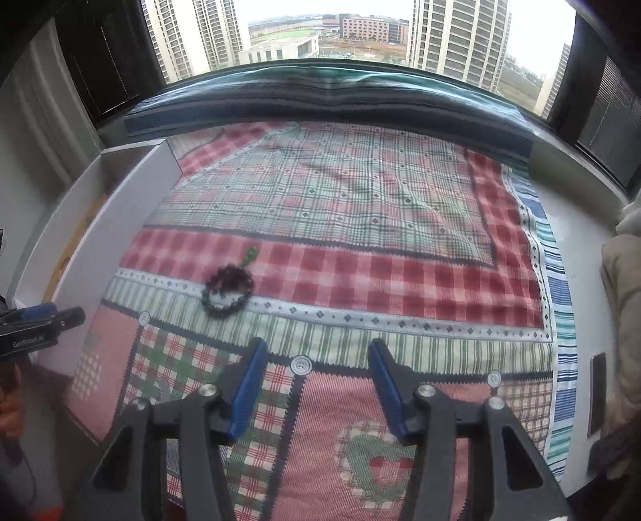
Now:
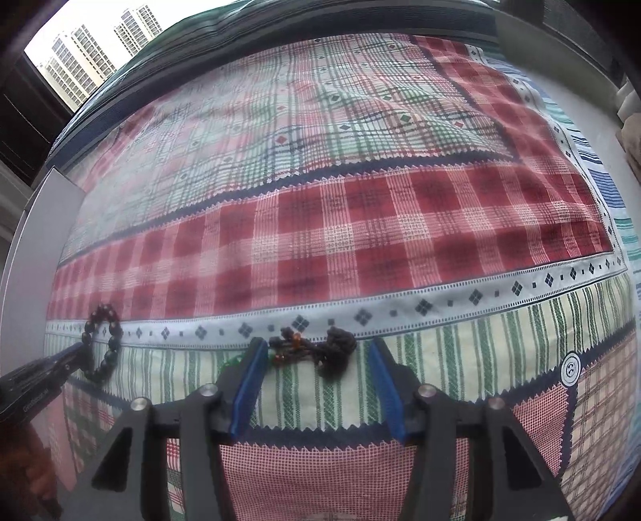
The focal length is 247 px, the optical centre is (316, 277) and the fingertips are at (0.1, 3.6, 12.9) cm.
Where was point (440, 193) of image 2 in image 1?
[446, 278]
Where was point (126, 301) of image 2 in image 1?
[254, 282]
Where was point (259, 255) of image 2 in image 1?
[358, 284]
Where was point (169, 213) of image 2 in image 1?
[295, 237]
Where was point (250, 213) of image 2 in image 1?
[354, 260]
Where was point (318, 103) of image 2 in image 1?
[397, 199]
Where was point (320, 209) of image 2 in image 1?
[390, 270]
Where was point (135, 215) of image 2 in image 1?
[260, 225]
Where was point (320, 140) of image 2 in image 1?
[396, 231]
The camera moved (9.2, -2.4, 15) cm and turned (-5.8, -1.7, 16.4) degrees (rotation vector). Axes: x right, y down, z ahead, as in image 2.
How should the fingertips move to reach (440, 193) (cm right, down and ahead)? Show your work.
Match in image 1: (446, 278)
Lens distortion: too large to triangulate
Depth ~ 13.9 cm
Right of the camera ~ 8.0 cm
Down from the camera ~ -5.4 cm
From the fingertips = (right, down, depth) - fingertips = (8.0, -5.4, 13.9) - (0.1, 3.6, 12.9) = (7.9, -9.0, 1.0) cm
Between the fingers? no
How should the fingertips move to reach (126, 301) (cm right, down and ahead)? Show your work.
Match in image 1: (254, 282)
Lens distortion: too large to triangulate
Depth ~ 16.5 cm
Right of the camera ~ -16.2 cm
Down from the camera ~ 2.1 cm
From the fingertips = (right, down, depth) - fingertips = (-16.2, 2.1, 16.5) - (0.1, 3.6, 12.9) = (-16.3, -1.5, 3.6) cm
Between the fingers? no
